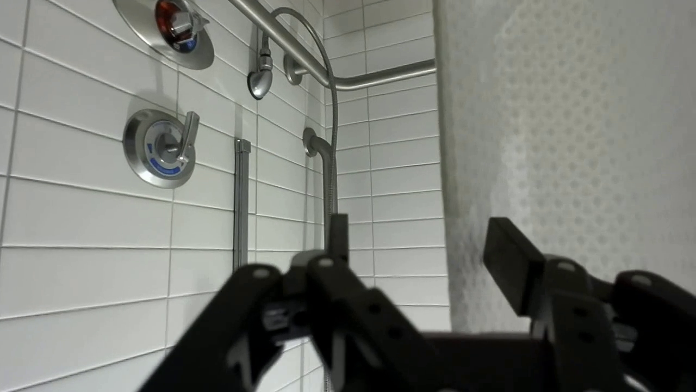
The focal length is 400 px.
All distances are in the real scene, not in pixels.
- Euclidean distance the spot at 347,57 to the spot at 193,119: 0.688 metres
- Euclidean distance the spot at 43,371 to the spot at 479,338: 0.526 metres
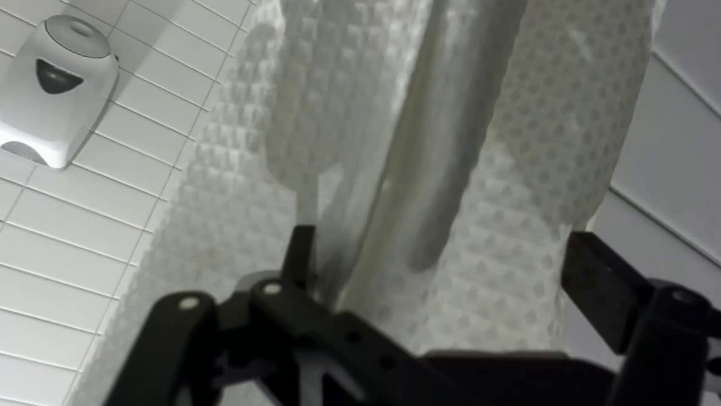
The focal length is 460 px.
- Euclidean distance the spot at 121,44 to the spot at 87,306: 0.566 metres
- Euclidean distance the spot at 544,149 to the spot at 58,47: 0.985 metres
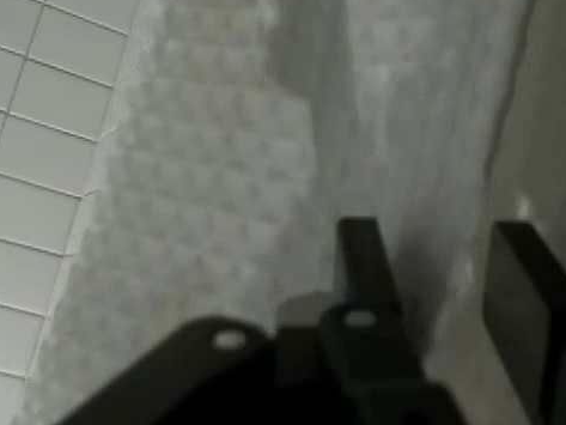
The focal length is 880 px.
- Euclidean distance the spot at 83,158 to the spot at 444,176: 0.993 metres
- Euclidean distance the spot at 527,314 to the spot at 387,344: 0.042 metres
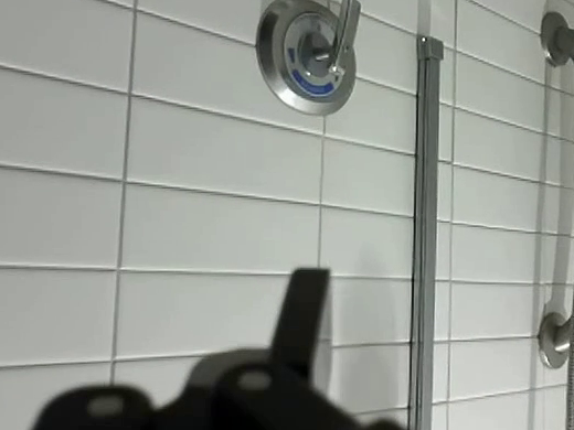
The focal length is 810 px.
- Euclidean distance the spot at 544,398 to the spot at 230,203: 0.585 metres
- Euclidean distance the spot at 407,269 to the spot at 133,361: 0.357 metres
